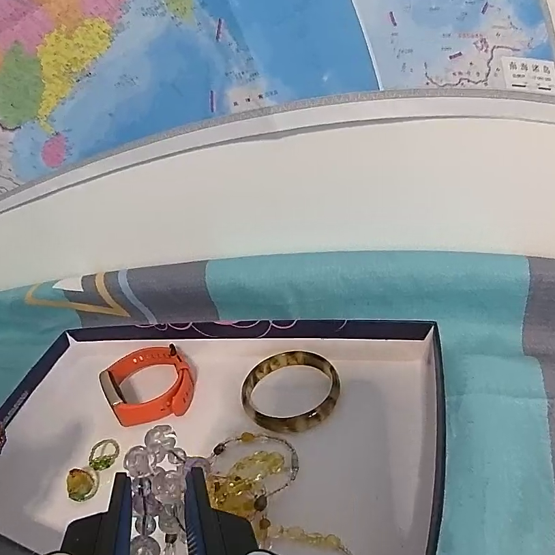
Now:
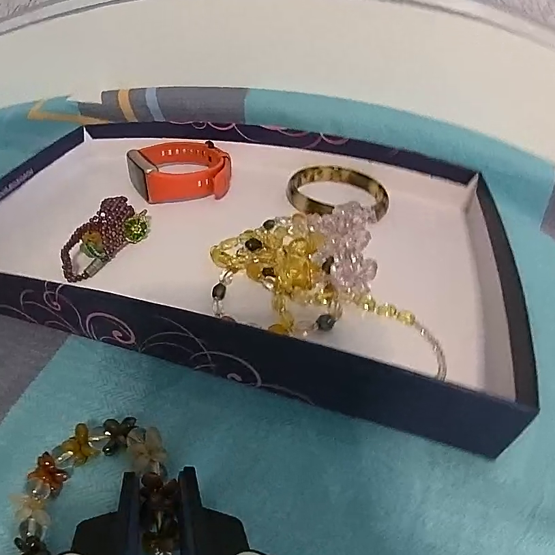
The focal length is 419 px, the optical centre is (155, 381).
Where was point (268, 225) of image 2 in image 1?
[219, 450]
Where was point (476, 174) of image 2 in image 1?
[432, 325]
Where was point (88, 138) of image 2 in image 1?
[73, 342]
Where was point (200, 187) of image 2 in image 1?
[163, 409]
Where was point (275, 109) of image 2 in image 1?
[235, 282]
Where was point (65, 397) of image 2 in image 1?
out of view
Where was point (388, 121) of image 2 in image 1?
[343, 270]
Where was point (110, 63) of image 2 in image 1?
[82, 248]
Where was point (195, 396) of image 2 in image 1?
out of view
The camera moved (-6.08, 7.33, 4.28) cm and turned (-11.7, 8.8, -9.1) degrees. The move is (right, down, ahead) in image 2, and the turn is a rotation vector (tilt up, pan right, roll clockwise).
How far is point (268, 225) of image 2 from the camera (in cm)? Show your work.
In image 1: (219, 450)
Lens distortion: too large to triangulate
Estimated depth ≈ 19.9 cm
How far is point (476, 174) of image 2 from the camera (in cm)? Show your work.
In image 1: (432, 325)
Lens distortion: too large to triangulate
Estimated depth ≈ 17.5 cm
